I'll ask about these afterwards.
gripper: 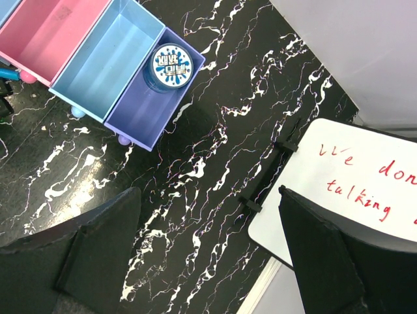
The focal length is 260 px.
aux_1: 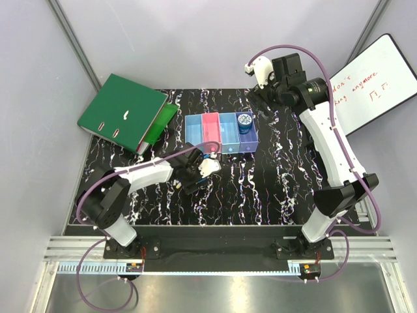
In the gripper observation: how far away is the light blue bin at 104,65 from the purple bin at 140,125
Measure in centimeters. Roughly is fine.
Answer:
about 11 centimetres
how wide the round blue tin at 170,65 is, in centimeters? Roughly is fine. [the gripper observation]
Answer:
about 7 centimetres
